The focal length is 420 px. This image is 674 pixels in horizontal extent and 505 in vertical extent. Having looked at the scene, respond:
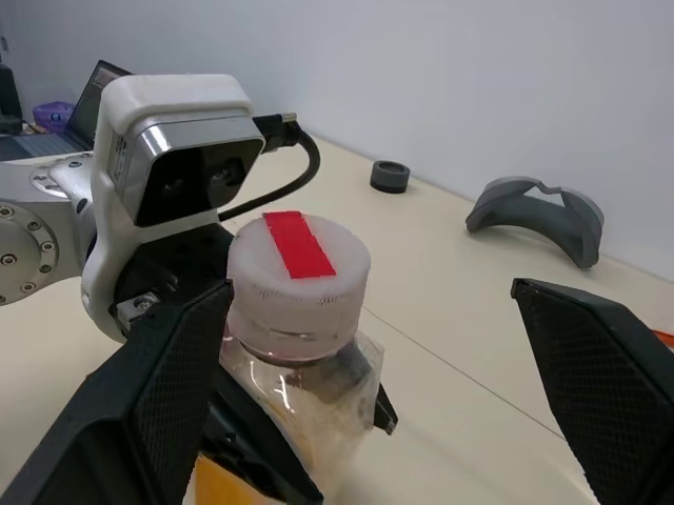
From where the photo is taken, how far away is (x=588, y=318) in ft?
0.243

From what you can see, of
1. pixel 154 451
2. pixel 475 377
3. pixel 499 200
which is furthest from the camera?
pixel 499 200

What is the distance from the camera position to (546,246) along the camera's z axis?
22.49 inches

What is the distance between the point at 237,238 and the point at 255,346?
34mm

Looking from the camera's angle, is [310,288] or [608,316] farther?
[310,288]

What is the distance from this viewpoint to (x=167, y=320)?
2.91 inches

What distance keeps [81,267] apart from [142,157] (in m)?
0.112

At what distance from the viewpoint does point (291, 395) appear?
0.371 ft

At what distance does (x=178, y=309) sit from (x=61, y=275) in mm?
156

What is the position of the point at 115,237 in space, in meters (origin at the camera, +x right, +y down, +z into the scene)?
(-0.078, -0.006, 0.145)

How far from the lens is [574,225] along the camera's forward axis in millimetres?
526

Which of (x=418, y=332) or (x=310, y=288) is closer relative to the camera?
(x=310, y=288)

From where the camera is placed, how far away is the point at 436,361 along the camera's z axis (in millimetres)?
354

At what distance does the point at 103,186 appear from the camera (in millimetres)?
131

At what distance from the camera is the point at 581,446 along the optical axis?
76mm

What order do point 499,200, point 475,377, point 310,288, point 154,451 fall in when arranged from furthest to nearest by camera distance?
point 499,200 → point 475,377 → point 310,288 → point 154,451

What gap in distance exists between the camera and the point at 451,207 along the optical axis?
2.103ft

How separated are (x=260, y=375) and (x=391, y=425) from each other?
0.052 metres

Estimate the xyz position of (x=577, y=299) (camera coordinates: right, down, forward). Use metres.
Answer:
(0.047, 0.009, 0.079)

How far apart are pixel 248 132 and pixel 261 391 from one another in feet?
0.252

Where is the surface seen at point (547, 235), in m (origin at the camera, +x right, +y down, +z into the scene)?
(0.291, -0.024, 0.563)

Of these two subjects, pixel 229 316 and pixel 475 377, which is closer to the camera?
pixel 229 316
